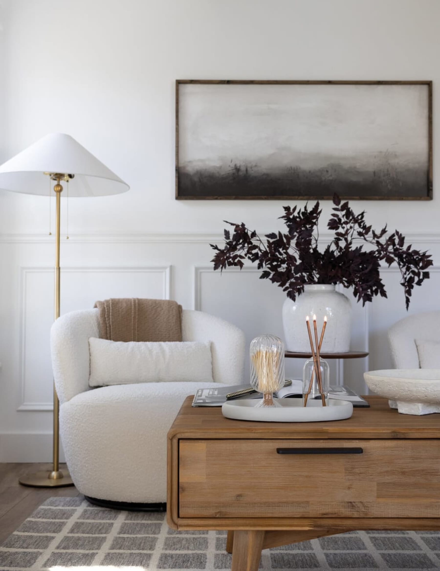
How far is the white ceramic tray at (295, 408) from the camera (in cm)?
128.8
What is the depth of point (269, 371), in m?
1.43
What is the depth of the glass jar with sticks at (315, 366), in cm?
142.6
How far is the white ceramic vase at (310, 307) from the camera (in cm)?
248.2
